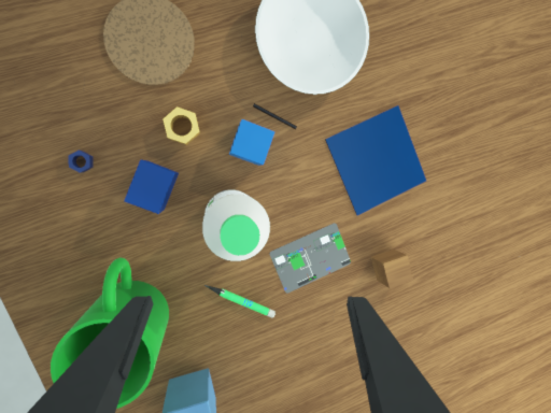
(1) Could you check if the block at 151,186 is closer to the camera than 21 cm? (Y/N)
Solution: N
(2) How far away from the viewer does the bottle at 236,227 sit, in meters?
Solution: Estimated at 0.258 m.
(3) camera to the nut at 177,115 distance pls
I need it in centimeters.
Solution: Roughly 34.6 cm from the viewpoint.
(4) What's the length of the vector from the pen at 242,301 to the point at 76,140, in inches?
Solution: Close to 9.5 in.
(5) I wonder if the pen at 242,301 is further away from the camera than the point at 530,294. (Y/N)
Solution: N
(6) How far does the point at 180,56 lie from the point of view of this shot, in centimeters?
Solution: 35.2 cm or so.
